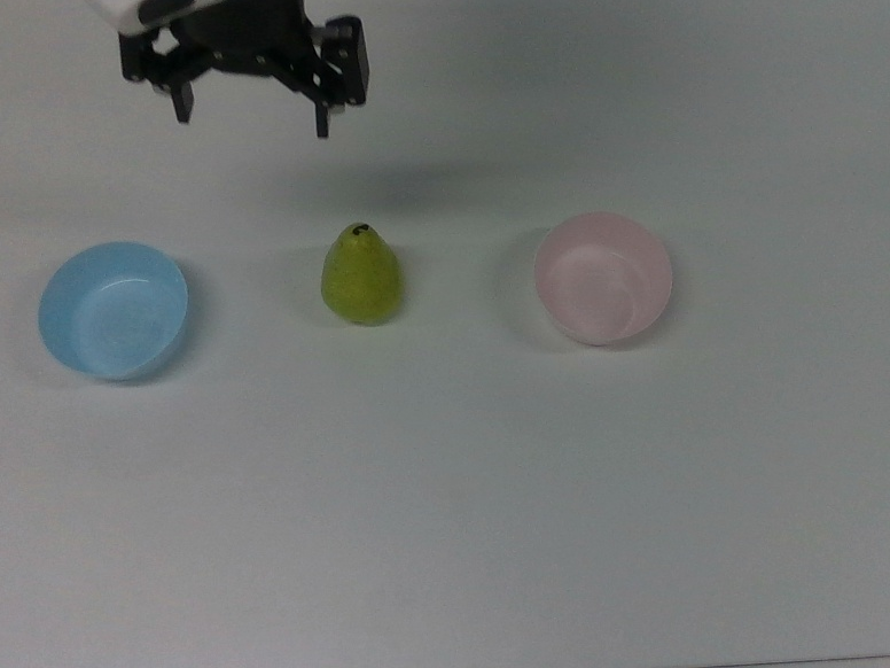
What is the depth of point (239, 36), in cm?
57.8
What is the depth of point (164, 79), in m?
0.65
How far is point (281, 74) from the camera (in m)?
0.64
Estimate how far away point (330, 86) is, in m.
0.67
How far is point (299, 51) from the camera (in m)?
0.62
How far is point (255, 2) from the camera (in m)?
0.56
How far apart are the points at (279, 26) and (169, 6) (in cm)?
8.0
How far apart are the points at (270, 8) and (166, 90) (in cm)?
13.2
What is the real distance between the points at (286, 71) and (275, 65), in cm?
0.9
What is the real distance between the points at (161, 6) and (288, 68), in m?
0.13
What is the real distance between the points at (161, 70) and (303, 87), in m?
0.09
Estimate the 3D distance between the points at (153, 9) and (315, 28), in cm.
13.2
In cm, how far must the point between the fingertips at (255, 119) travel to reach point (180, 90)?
5.7
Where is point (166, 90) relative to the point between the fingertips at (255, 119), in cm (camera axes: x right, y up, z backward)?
-4.6, 1.3, 4.4
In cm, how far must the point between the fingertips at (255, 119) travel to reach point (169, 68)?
7.0
